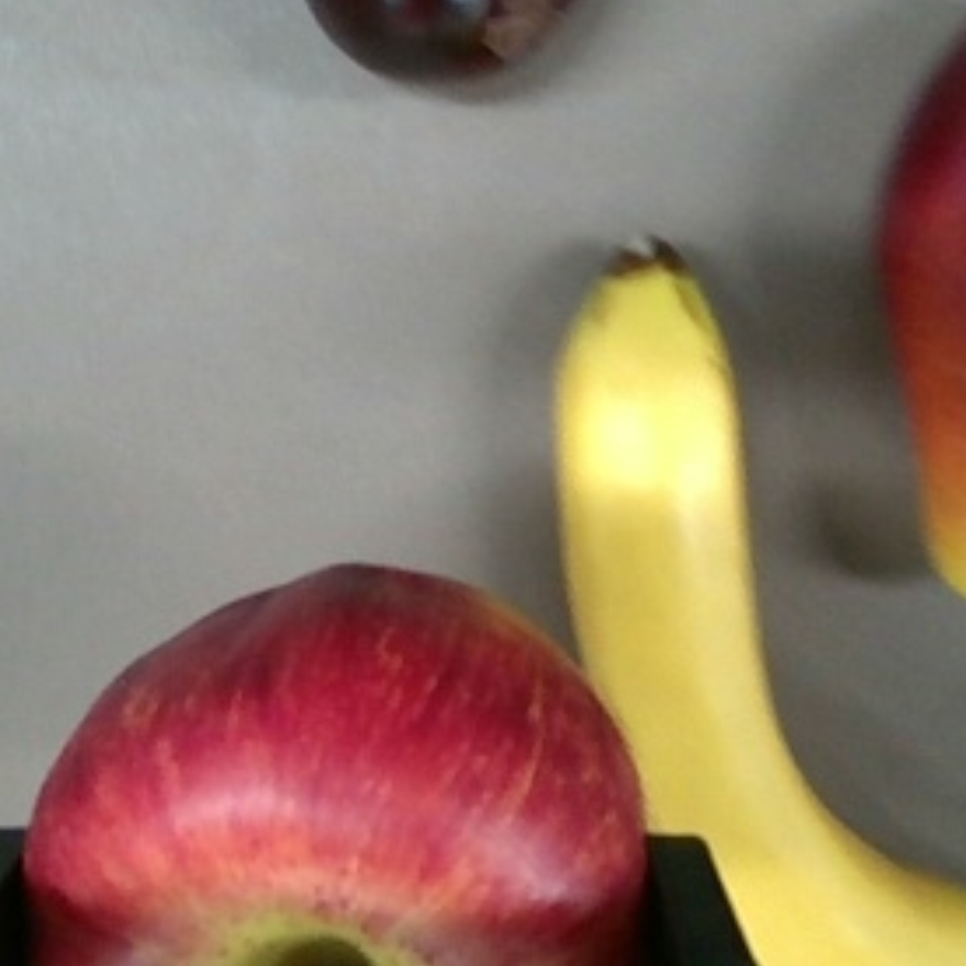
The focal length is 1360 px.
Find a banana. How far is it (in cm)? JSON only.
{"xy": [659, 547], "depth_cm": 26.5}
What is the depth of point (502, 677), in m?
0.14
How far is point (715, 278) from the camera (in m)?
0.29
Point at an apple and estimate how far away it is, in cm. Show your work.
Pixel: (337, 841)
Endpoints: (29, 904), (642, 904)
Apparent size = 642 - 29 = 613 px
Physical size ≈ 6.4 cm
Distance = focal length * physical size / apparent size = 1360 * 6.4 / 613 = 14.2 cm
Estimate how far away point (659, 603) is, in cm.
26.6
